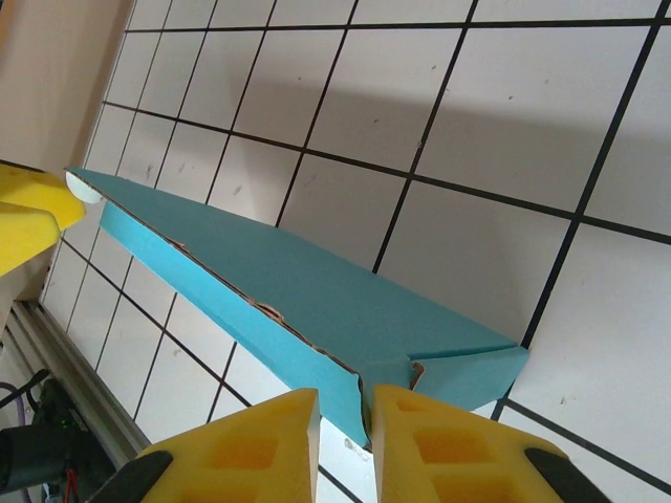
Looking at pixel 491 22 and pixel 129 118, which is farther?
pixel 129 118

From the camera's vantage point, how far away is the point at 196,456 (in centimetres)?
6.4

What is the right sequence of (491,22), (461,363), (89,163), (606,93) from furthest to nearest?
(89,163)
(491,22)
(606,93)
(461,363)

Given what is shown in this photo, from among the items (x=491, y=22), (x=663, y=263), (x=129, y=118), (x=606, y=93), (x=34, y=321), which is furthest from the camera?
(x=34, y=321)

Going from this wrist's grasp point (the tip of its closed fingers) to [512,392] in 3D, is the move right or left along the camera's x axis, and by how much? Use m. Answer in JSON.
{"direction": "right", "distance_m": 0.089}

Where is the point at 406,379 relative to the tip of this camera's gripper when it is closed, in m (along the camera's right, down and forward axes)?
(0.017, -0.001, 0.020)

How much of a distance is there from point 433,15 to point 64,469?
55.6cm

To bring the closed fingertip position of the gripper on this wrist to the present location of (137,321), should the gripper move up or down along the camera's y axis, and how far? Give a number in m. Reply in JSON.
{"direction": "down", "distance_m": 0.034}

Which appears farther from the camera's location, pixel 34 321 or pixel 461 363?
pixel 34 321

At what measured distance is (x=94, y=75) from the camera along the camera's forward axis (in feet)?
2.05

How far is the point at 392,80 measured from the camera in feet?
0.94

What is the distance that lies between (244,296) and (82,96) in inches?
26.26

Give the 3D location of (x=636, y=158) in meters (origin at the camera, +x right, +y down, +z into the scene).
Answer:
(0.143, -0.046, 0.195)

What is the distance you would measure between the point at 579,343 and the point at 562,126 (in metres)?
0.11

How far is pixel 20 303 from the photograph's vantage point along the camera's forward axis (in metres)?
0.65

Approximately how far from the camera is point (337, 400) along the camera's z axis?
10.2 cm

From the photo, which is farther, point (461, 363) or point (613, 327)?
point (613, 327)

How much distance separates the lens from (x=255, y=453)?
71 mm

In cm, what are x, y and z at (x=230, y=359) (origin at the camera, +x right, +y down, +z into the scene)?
(-8.6, 8.5, 33.8)

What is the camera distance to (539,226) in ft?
0.71

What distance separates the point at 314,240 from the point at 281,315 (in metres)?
0.19

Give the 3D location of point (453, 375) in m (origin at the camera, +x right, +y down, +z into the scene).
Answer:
(0.039, 0.039, 0.135)

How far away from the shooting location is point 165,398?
0.38 metres

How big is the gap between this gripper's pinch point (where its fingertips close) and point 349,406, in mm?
7

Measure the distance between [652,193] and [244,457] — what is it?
0.21 m

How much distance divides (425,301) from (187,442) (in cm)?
18.1

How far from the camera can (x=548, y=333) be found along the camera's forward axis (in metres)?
0.21
